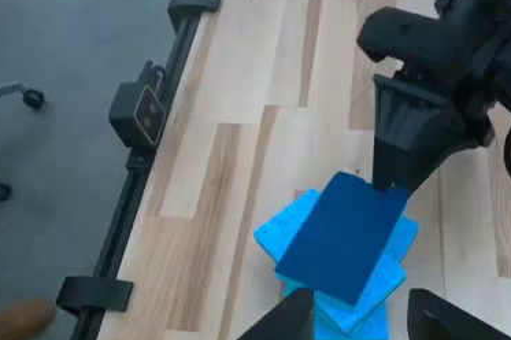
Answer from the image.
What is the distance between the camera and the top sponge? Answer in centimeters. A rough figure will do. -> About 33 centimeters.
